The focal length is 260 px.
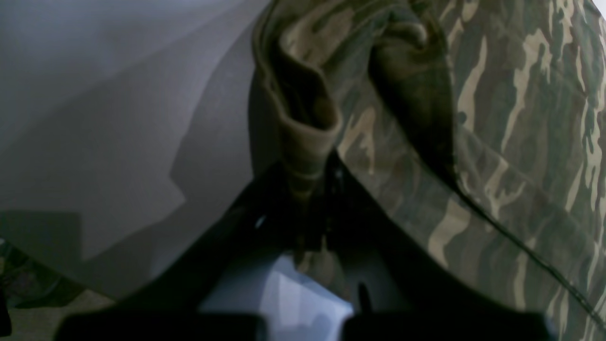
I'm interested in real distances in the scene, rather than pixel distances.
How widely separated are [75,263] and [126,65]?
8.0 cm

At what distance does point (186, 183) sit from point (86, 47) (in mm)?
69

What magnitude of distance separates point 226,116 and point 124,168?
0.150 feet

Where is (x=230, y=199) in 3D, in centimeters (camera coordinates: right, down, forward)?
(-3.4, 1.1, 11.2)

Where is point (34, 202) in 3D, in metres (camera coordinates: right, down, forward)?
(-0.099, 0.011, 0.091)

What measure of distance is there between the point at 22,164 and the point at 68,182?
1.6 cm

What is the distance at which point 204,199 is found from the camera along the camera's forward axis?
0.11m

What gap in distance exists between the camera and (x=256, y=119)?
0.393ft

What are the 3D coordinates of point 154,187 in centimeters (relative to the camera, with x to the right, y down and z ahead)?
(-6.2, 0.6, 10.4)

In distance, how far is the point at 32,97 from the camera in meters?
0.10

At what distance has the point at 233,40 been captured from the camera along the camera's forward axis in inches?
4.80

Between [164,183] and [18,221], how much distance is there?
4.8 cm

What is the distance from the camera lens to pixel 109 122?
0.10 m

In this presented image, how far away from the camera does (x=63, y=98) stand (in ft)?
0.32

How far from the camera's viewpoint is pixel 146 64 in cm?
10.9

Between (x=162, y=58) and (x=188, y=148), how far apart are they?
0.04 m

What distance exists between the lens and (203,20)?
11.9 centimetres

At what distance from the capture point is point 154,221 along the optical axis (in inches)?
4.05
